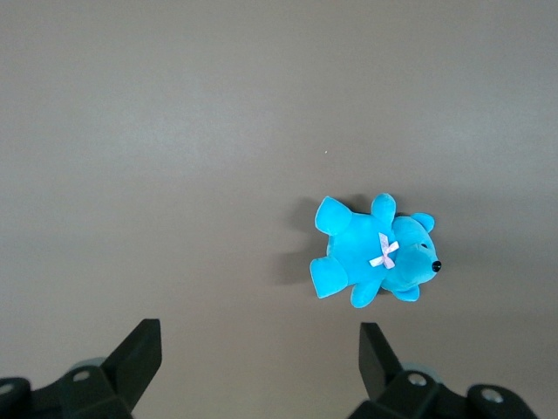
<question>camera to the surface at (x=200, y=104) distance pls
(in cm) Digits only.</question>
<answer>52.4</answer>
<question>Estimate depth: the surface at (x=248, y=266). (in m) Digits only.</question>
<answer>0.563</answer>
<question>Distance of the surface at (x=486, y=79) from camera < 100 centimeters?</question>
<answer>Yep.</answer>
